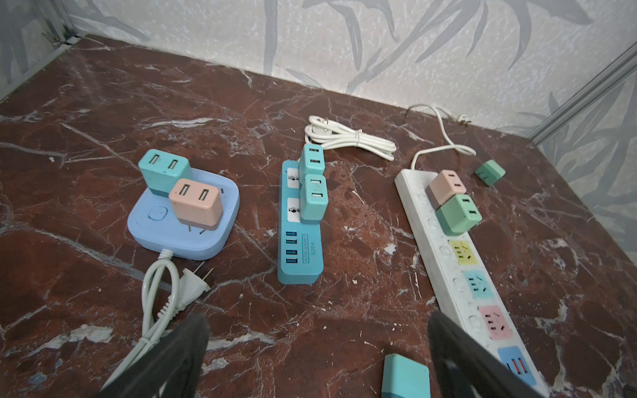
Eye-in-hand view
<question>Along the image's horizontal, which way should someone push the teal plug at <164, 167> to move it toward the white power strip at <469, 301>, left or right?</question>
<answer>Right</answer>
<question>From the camera's view, which way should the gripper move to get away from the pale blue socket block at <405, 375>: right or left?</question>
<answer>Left</answer>
<question>Would a hand coming straight in from the right edge of the frame pass the teal plug's horizontal position before reaching the teal power strip at <299, 268>'s?</question>
<answer>No</answer>
<question>If the camera were rotated 180 degrees about its viewing axis, would the pale blue socket block at <405, 375> appear to the left of the gripper?</question>
<answer>Yes</answer>
<question>Judged from the camera's view, is the sentence 'the white power strip at <469, 301> is not on the gripper's right' false or true?</question>
<answer>False</answer>
